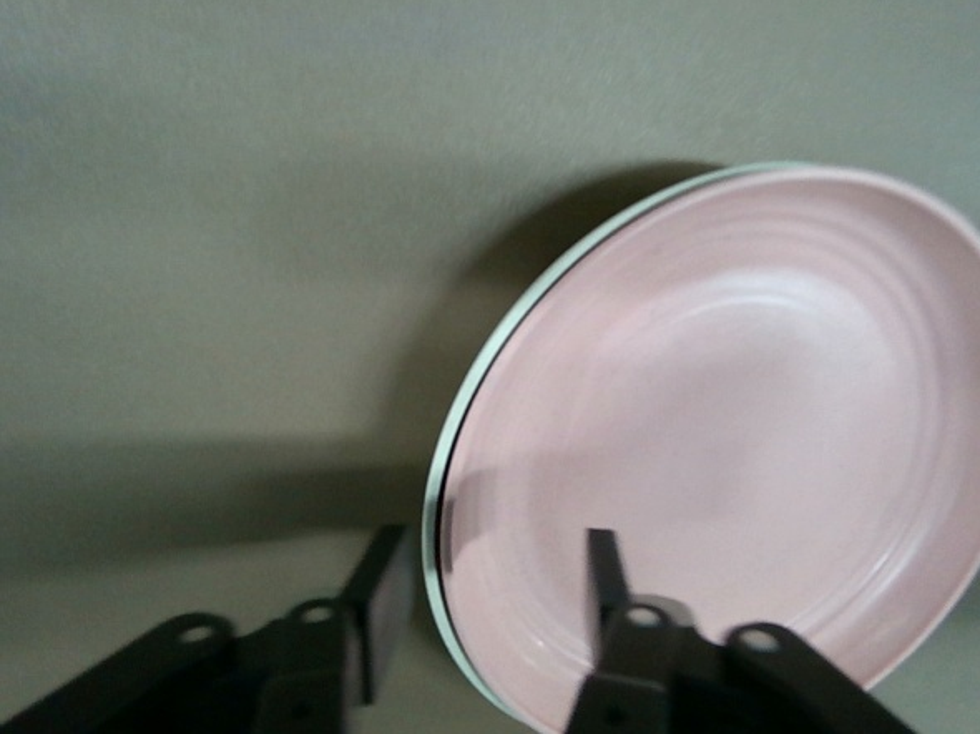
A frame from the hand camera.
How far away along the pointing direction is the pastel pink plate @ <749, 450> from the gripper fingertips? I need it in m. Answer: 0.030 metres
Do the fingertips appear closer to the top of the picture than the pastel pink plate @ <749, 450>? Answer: no
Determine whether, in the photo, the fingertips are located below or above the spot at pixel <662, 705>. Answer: above
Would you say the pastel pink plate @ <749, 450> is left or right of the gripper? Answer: right
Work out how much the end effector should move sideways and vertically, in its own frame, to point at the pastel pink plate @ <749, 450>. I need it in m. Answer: 0.074 metres to the right; 0.027 metres up
